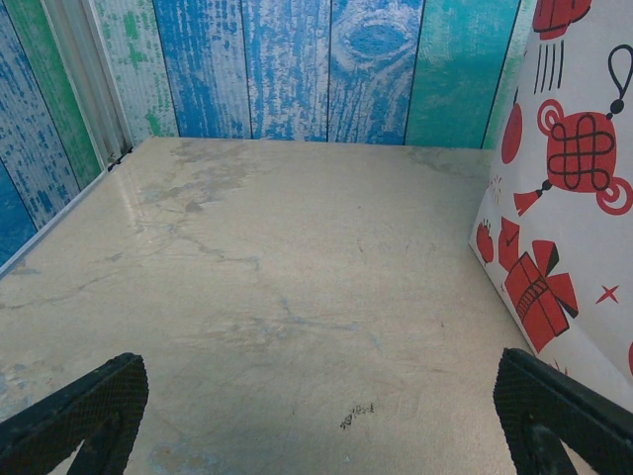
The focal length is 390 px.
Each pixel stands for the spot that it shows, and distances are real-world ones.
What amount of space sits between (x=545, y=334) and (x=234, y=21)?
41.2 centimetres

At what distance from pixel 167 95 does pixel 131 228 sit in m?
0.22

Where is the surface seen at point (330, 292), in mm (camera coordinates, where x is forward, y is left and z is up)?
(271, -9, -38)

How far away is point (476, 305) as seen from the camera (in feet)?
0.86

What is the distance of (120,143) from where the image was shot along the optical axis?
1.593ft

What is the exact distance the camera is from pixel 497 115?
0.45 meters

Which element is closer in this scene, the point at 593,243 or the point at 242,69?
the point at 593,243

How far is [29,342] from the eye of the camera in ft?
0.77

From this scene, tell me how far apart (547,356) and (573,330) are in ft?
0.10

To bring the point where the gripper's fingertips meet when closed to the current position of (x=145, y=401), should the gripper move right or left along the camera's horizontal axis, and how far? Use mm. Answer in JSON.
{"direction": "left", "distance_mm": 44}

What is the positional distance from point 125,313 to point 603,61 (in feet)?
0.95

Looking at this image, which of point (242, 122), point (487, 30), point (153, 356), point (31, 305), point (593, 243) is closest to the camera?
point (593, 243)

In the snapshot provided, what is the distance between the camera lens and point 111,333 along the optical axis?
241 mm

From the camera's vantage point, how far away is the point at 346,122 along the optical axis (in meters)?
0.47

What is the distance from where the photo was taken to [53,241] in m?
0.31

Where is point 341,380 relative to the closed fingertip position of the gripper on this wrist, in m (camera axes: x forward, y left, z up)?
(0.122, -0.013, -0.047)

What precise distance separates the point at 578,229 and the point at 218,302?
0.21 m

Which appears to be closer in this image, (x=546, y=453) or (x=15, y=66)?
(x=546, y=453)

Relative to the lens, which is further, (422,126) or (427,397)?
(422,126)

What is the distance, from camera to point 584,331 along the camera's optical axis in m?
0.18

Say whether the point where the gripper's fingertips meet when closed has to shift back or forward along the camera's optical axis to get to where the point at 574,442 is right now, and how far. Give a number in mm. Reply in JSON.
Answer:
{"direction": "back", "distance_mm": 29}

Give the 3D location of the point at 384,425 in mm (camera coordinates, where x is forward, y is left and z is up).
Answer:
(197, -34, -96)

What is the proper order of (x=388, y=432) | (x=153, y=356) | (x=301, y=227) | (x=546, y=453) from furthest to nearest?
(x=301, y=227)
(x=153, y=356)
(x=388, y=432)
(x=546, y=453)

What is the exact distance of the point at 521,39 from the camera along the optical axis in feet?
1.32

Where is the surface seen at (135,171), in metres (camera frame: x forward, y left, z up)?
(0.405, 0.192, 0.070)

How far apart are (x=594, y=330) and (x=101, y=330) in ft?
0.89

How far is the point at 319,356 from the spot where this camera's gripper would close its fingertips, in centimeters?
13.9
